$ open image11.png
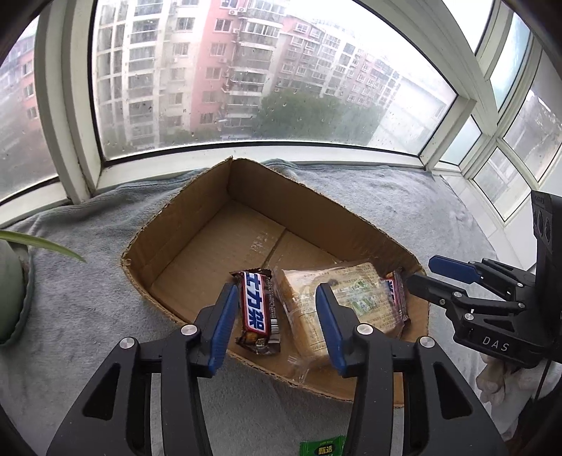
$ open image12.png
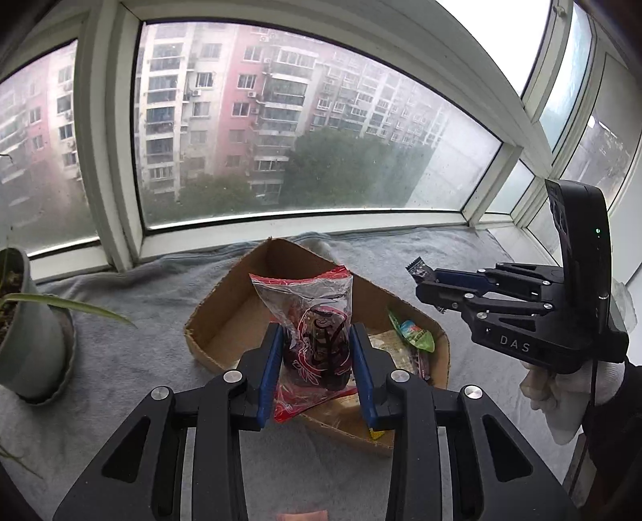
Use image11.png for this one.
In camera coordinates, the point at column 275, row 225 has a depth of 25.5 centimetres.
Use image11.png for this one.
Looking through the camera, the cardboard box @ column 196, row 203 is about 20.0 centimetres away.
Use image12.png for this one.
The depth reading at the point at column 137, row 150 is 20.6 centimetres.
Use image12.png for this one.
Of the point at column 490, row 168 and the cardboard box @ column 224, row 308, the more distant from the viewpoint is the point at column 490, row 168.
